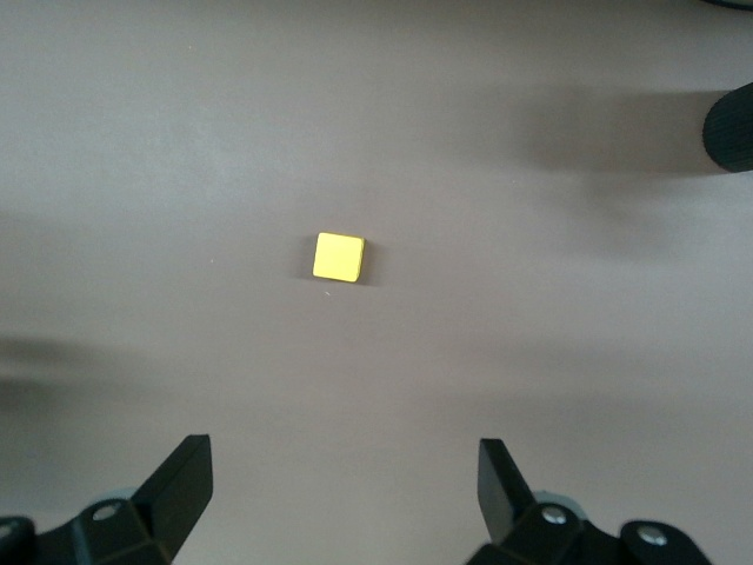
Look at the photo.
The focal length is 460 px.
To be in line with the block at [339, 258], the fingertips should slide 0.031 metres left.
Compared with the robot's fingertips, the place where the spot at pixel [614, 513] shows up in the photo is lower.
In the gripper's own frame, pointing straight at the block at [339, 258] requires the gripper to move up.
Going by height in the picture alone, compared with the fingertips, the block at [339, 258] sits higher.
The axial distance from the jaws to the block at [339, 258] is 0.358 metres.
